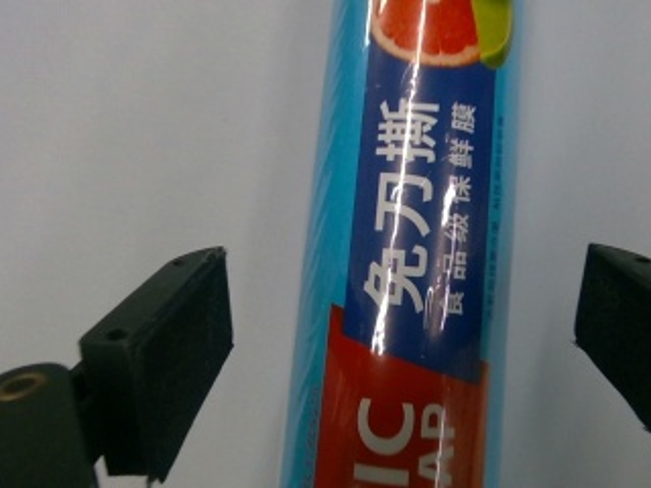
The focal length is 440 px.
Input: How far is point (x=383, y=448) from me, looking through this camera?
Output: 0.088 m
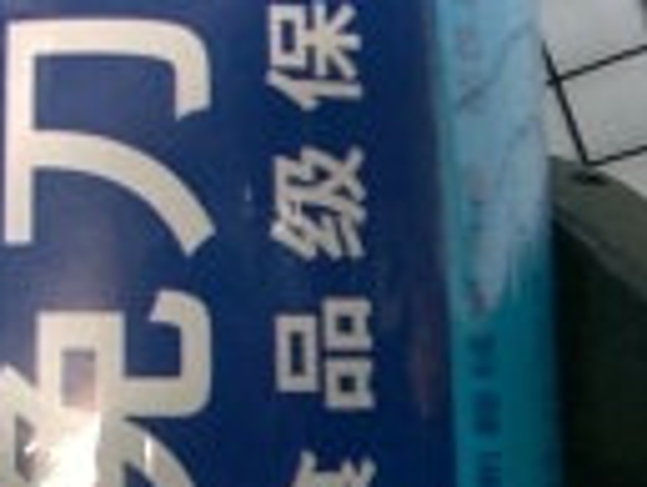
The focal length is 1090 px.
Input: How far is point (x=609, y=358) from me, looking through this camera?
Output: 0.087 m
